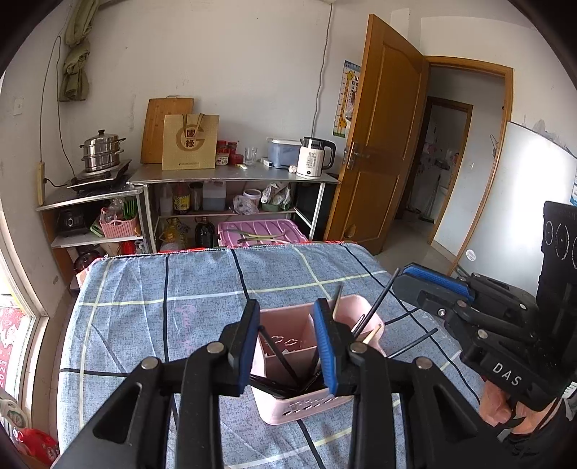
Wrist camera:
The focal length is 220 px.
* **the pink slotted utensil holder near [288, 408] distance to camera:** 19.9 cm
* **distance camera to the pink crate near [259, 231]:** 141.2 cm
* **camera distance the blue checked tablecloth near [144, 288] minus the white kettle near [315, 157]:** -77.7 cm
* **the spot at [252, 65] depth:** 109.3 cm
